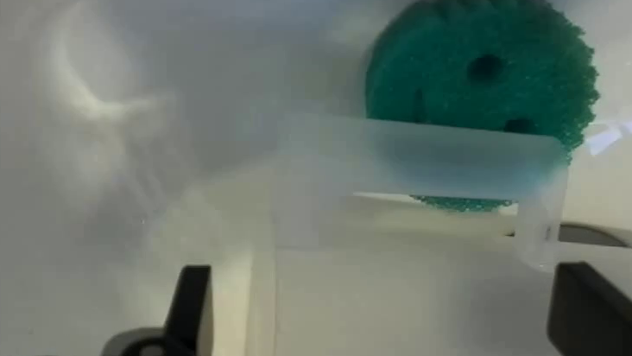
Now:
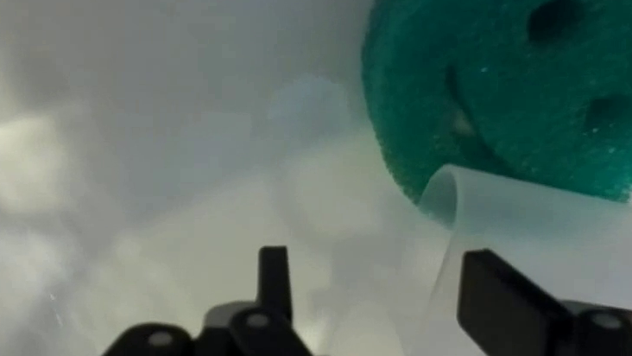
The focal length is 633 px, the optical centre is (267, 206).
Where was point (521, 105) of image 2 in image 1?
[461, 120]
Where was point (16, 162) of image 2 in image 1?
[127, 128]
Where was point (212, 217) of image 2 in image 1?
[255, 178]
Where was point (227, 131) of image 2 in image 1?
[271, 120]
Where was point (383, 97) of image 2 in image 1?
[374, 107]
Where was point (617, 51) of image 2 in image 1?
[523, 91]
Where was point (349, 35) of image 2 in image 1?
[358, 63]
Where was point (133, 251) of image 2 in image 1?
[198, 196]
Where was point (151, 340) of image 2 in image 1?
on the gripper
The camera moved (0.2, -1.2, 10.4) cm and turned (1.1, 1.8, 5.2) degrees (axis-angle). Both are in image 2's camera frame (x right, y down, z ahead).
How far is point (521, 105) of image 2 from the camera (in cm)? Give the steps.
Same point in image 1: (461, 120)
Lens distortion: small
With the camera's turn undone = (461, 120) rotated by (-1.1, -1.8, -5.2) degrees = (431, 117)
Disparity in x = 431 − 521 = -90 px
Pixels from centre = 431 − 267 = 164 px
Depth = (focal length × move right − pixels from centre × move ahead) ÷ disparity = (633 × 0.2 − 164 × 10.4) ÷ (-90) = (126.6 − 1705.6) ÷ (-90) = -1579 ÷ (-90) = 17.5 cm
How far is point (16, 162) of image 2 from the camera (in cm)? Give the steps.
Same point in image 1: (127, 128)
Lens distortion: small
With the camera's turn undone = (127, 128) rotated by (-1.1, -1.8, -5.2) degrees = (100, 154)
Disparity in x = 100 − 16 = 84 px
Pixels from centre = 100 − 267 = -167 px
Depth = (focal length × move right − pixels from centre × move ahead) ÷ disparity = (633 × 0.2 − (-167) × 10.4) ÷ 84 = (126.6 − (-1736.8)) ÷ 84 = 1863.4 ÷ 84 = 22.2 cm
